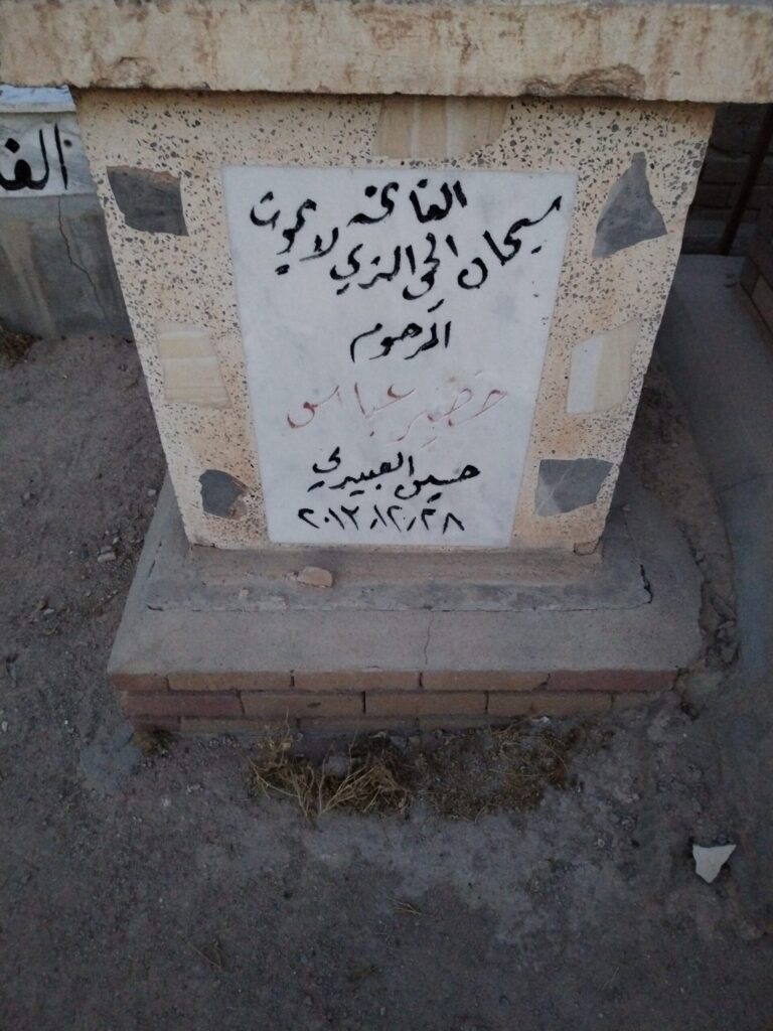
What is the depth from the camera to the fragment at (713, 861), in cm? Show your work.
Edge pixels: (692, 847), (735, 847)
True size parallel to the image plane ≈ 7.9 cm
Size in the image = 735 − 692 = 43 px
Focal length ≈ 770 px
Distance = focal length × true size ÷ size in the image = 770 × 7.9 ÷ 43 = 141.5 cm
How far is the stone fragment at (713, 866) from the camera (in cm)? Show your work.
Edge pixels: (691, 849), (735, 849)
True size parallel to the image plane ≈ 7.8 cm
Size in the image = 735 − 691 = 44 px
Distance = focal length × true size ÷ size in the image = 770 × 7.8 ÷ 44 = 136.5 cm
